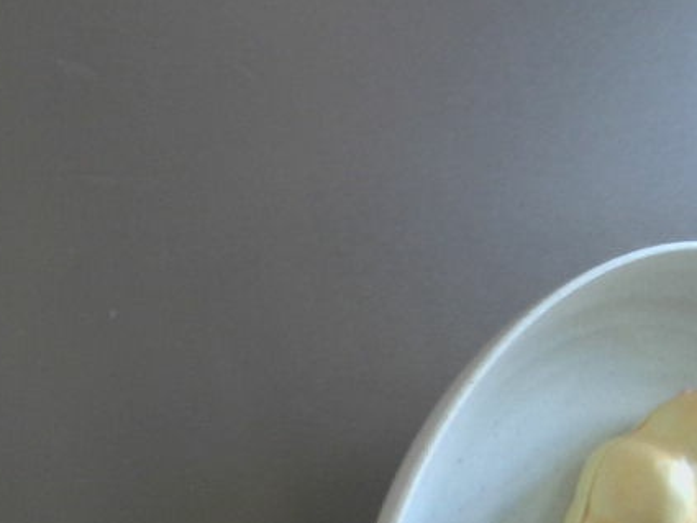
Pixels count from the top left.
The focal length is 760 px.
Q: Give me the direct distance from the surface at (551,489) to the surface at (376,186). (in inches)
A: about 3.6 inches
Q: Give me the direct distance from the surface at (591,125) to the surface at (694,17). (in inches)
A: about 2.1 inches
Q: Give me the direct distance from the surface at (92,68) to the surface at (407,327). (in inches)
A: about 3.9 inches
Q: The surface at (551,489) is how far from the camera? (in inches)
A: about 7.8 inches
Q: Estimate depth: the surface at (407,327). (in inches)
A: about 7.7 inches
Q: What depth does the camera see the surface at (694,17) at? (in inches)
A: about 9.6 inches
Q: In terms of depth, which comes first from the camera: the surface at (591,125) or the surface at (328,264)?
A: the surface at (328,264)
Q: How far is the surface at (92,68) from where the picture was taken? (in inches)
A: about 6.9 inches
